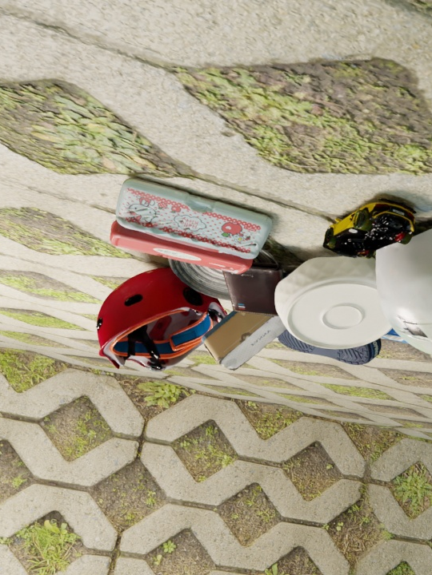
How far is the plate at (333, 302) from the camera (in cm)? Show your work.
Opposite edges: (274, 304), (381, 304)
Actual span ≈ 16.3 cm
Apparent span = 381 - 274 = 107 px
Focal length ≈ 730 px
Distance from the camera = focal length * actual span / apparent span = 730 * 16.3 / 107 = 111.2 cm
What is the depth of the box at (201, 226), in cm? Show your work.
Opposite edges: (115, 209), (262, 246)
Actual span ≈ 20.7 cm
Apparent span = sqrt((262 - 115)^2 + (246 - 209)^2) = 152 px
Distance from the camera = focal length * actual span / apparent span = 730 * 20.7 / 152 = 99.4 cm
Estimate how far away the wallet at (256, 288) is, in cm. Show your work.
Opposite edges: (224, 276), (282, 276)
Actual span ≈ 9.1 cm
Apparent span = 282 - 224 = 58 px
Distance from the camera = focal length * actual span / apparent span = 730 * 9.1 / 58 = 114.5 cm
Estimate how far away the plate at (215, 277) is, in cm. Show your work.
Opposite edges: (176, 275), (277, 264)
Actual span ≈ 15.8 cm
Apparent span = sqrt((277 - 176)^2 + (275 - 264)^2) = 102 px
Distance from the camera = focal length * actual span / apparent span = 730 * 15.8 / 102 = 113.1 cm
